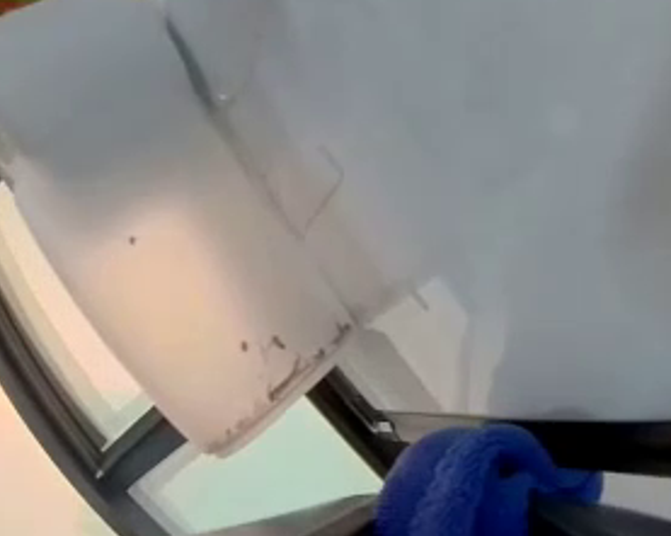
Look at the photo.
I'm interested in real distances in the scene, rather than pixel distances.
### Calculate the distance from the spot at pixel (364, 415) to the spot at pixel (371, 522).
11.0 centimeters.

### So is the spot at pixel (541, 503) further from the camera than 11 centimeters, would you say?
No.

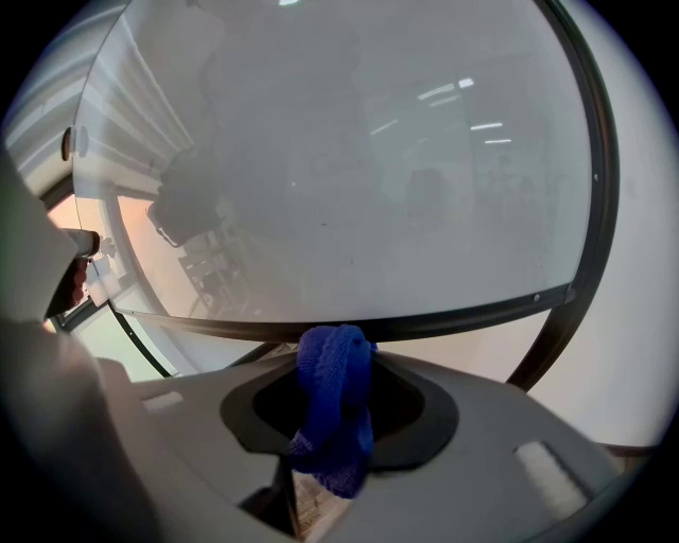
### Calculate the distance from the spot at pixel (242, 252) to the crumpled blue cloth seen at (336, 404).
10.2 centimeters.

### So is the crumpled blue cloth seen at (336, 404) further from the camera than 10 centimeters, would you say?
No.

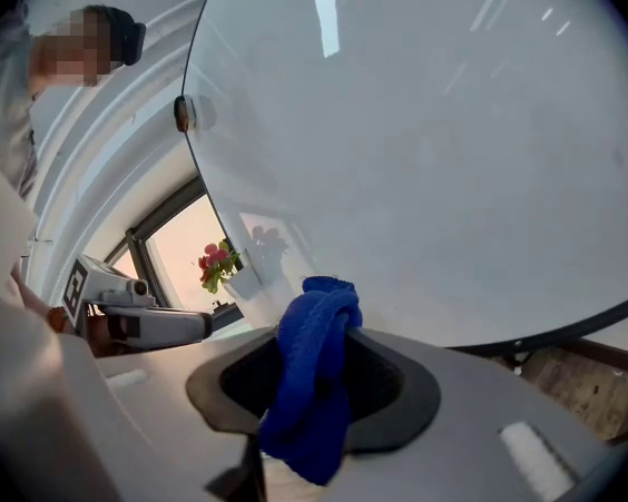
### Calculate the distance from the spot at pixel (241, 245) to the board seen at (459, 148).
43.5 centimeters.

### So is the board seen at (459, 148) further from the camera than 20 centimeters, would you say?
No.

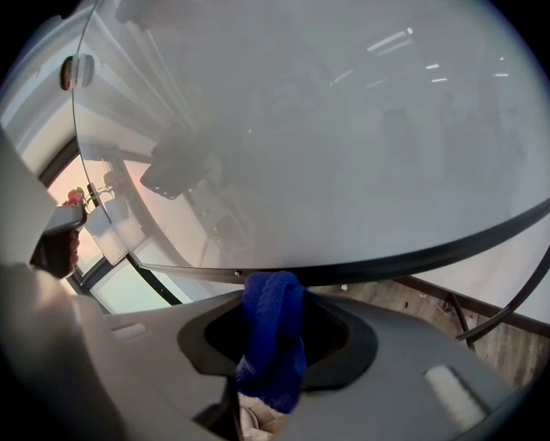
### Calculate the distance from the blue cloth seen at (272, 338) to the spot at pixel (279, 306).
2.0 centimeters.

### So is the blue cloth seen at (272, 338) further from the camera than 10 centimeters, would you say?
No.

